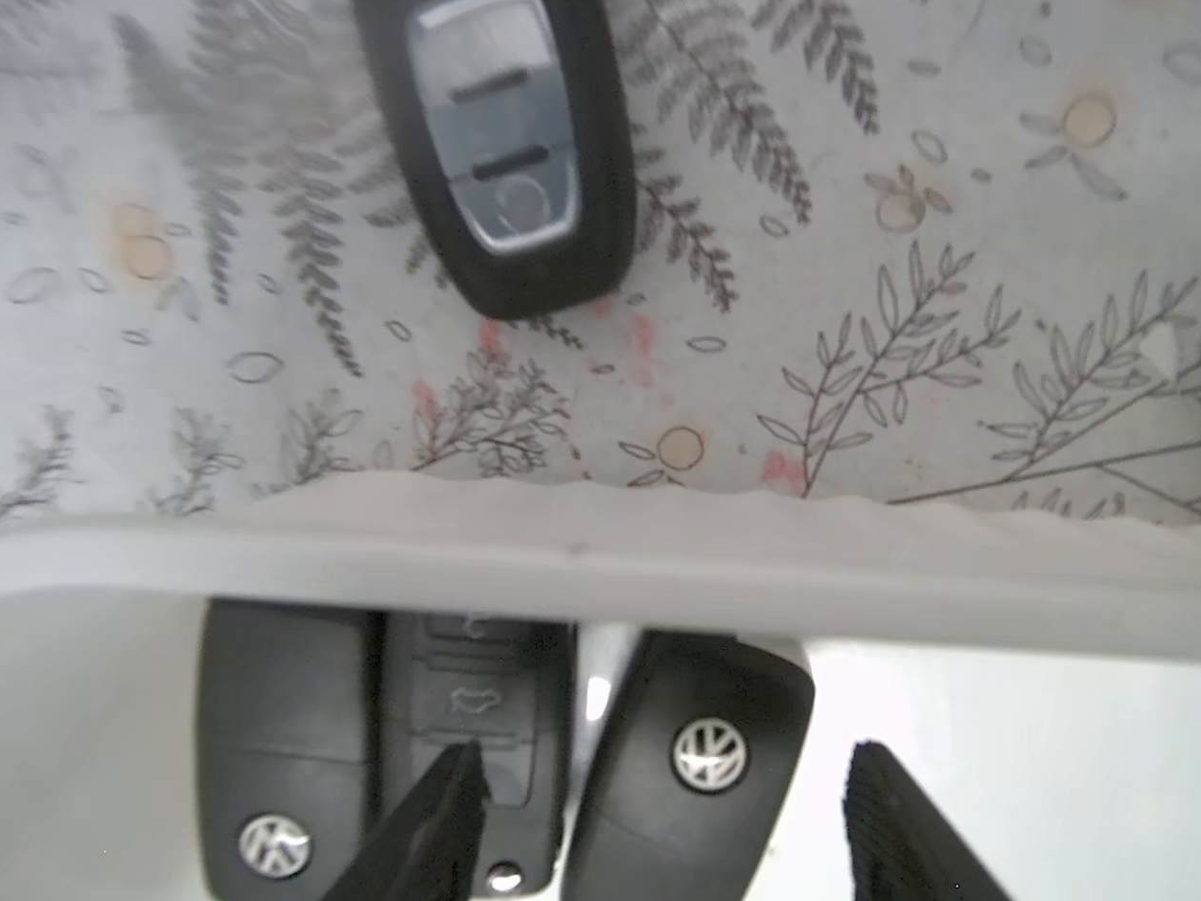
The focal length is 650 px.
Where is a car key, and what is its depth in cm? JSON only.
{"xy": [690, 793], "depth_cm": 11.1}
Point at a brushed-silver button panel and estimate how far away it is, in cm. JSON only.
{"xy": [490, 87], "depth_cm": 10.0}
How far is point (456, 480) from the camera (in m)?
0.126
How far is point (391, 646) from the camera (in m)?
0.111
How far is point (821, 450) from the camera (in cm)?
12.1
